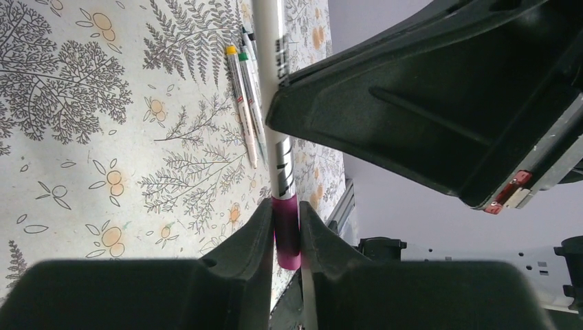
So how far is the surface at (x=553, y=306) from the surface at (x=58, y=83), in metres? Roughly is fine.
Just about 0.51 metres.
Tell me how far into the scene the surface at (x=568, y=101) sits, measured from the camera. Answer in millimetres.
Roughly 90 millimetres.
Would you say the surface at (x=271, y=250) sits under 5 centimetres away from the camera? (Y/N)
N
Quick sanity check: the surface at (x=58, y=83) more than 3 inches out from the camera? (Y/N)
Y
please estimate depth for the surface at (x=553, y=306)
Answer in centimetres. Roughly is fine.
Depth: 34 centimetres.
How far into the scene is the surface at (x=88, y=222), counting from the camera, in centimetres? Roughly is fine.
Close to 17 centimetres.
